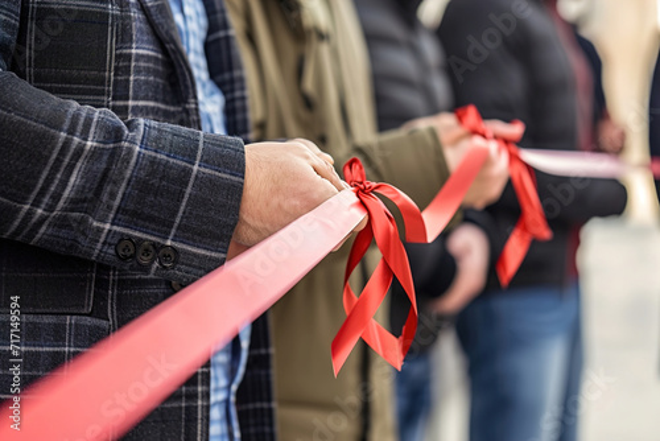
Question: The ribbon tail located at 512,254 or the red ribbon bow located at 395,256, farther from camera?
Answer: The ribbon tail

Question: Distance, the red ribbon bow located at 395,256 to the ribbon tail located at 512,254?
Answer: 35.4 centimetres

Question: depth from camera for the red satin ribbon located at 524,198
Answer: 148.1 centimetres

